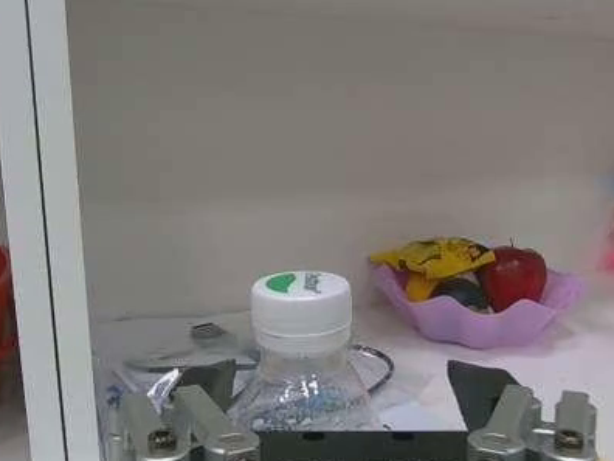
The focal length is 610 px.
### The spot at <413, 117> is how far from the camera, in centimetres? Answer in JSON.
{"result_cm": 70.5}

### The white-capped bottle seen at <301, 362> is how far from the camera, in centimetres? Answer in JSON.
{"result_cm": 19.3}

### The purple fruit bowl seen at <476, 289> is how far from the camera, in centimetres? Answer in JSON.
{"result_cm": 62.2}

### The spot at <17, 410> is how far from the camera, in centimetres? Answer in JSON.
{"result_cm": 46.8}

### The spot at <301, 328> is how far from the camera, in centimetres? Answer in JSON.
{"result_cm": 19.0}

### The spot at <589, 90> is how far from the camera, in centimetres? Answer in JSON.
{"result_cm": 81.6}

